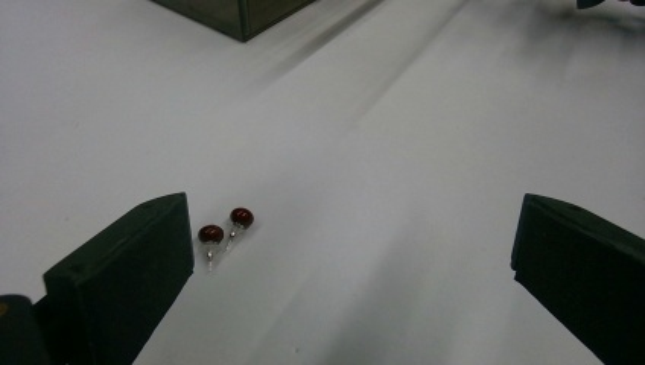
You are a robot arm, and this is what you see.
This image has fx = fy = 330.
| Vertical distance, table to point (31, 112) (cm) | 0.0 |
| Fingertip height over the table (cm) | 5.7 |
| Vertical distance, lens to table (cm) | 15.2 |
